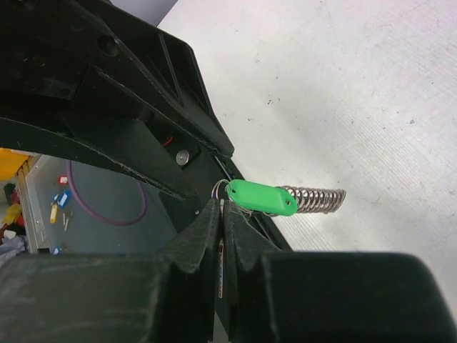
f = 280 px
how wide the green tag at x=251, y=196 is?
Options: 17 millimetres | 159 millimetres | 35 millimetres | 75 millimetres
17 millimetres
